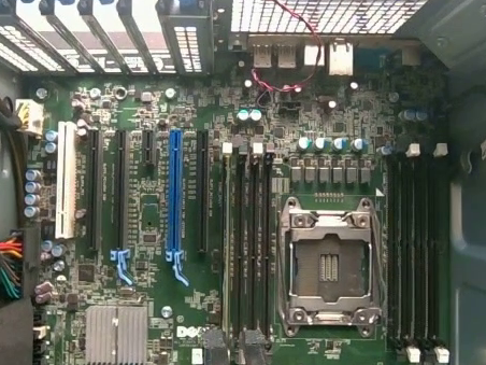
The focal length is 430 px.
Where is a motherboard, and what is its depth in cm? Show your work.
Pixel: (199, 207)
Edges: (42, 236), (448, 231)
Size in pixels = √((448 − 42)² + (236 − 231)²) = 406 px
Physical size ≈ 30.7 cm
Depth = focal length × physical size / size in pixels = 430 × 30.7 / 406 = 32.5 cm
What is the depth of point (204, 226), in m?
0.32
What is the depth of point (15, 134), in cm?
30.9
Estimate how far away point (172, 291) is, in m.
0.32
